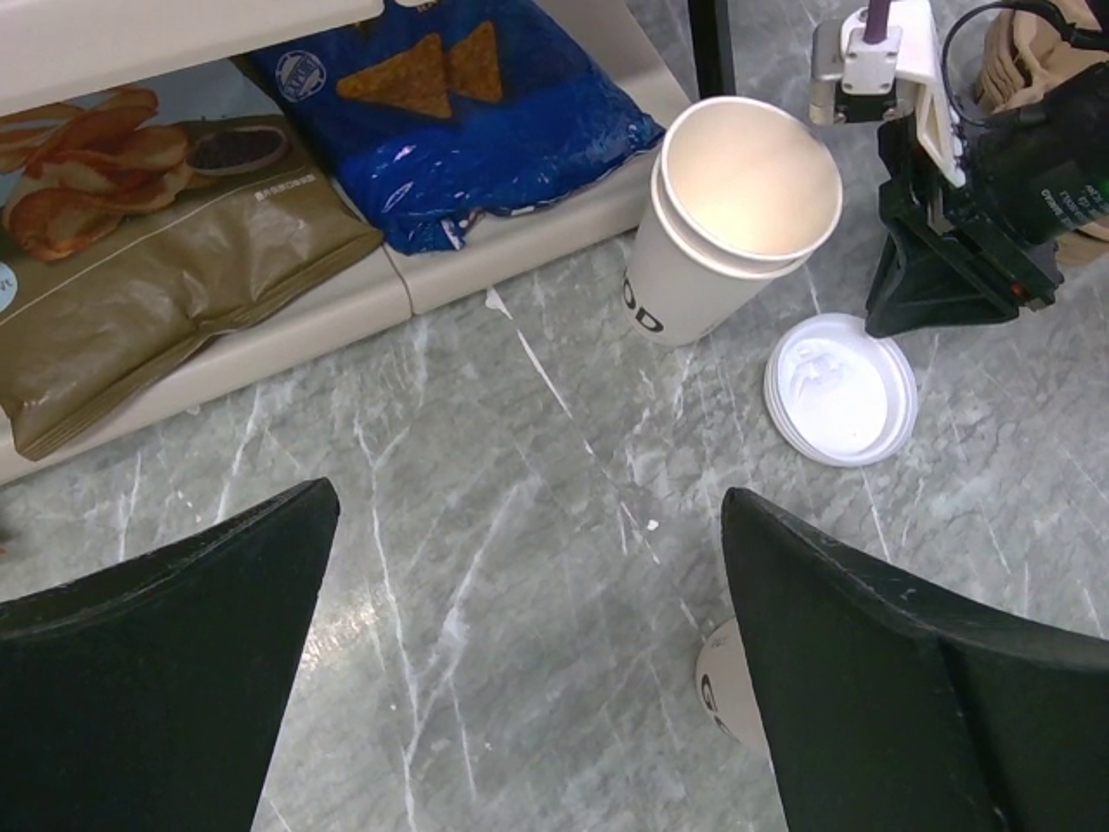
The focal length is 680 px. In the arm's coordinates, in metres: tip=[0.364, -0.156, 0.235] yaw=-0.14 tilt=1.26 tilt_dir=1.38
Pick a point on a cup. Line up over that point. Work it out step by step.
Cup: pixel (745, 186)
Going straight down, the gripper lands at: (475, 605)
Offset right in the image: about 0.115 m
Offset up in the image: about 0.191 m
Image right, in the arm's axes = (cos(yaw), sin(yaw)) = (cos(-0.14), sin(-0.14)) = (0.990, -0.140)
Image up, in the arm's axes = (-sin(yaw), cos(yaw)) = (0.140, 0.990)
Move = offset right * image right + offset up * image up = 0.115 * (0.990, -0.140) + 0.191 * (0.140, 0.990) = (0.141, 0.173) m
New position = tip + move = (0.364, -0.156) + (0.141, 0.173) = (0.505, 0.017) m
Length of the move = sqrt(0.141^2 + 0.173^2) = 0.223 m
Already lined up (within 0.02 m)? 0.223 >= 0.02, so no
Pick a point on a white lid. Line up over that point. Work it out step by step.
White lid: pixel (841, 385)
Going straight down, the gripper lands at: (475, 605)
Offset right in the image: about 0.213 m
Offset up in the image: about 0.133 m
Image right, in the arm's axes = (cos(yaw), sin(yaw)) = (cos(-0.14), sin(-0.14)) = (0.990, -0.140)
Image up, in the arm's axes = (-sin(yaw), cos(yaw)) = (0.140, 0.990)
Move = offset right * image right + offset up * image up = 0.213 * (0.990, -0.140) + 0.133 * (0.140, 0.990) = (0.229, 0.102) m
New position = tip + move = (0.364, -0.156) + (0.229, 0.102) = (0.593, -0.054) m
Length of the move = sqrt(0.229^2 + 0.102^2) = 0.251 m
Already lined up (within 0.02 m)? 0.251 >= 0.02, so no
